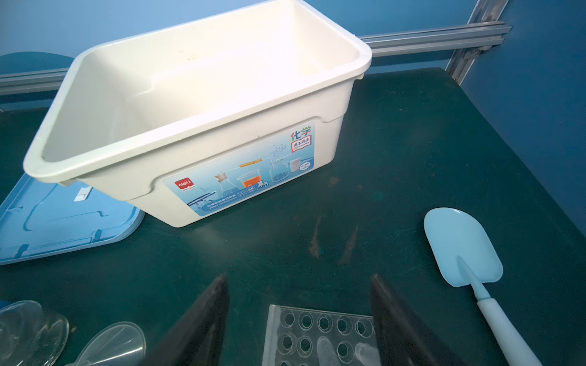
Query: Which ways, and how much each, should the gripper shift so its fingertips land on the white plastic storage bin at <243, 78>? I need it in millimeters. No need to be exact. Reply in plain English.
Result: Estimate: 90 millimeters to the left, 54 millimeters up and 345 millimeters forward.
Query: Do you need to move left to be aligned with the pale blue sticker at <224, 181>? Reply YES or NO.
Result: YES
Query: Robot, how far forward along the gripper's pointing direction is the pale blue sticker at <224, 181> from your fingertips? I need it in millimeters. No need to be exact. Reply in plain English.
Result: Still 162 millimeters.
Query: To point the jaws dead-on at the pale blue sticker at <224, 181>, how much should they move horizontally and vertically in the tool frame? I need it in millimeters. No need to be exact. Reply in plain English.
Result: To center the pale blue sticker at <224, 181> on the tool axis, the gripper moves 85 millimeters to the left and 43 millimeters down.
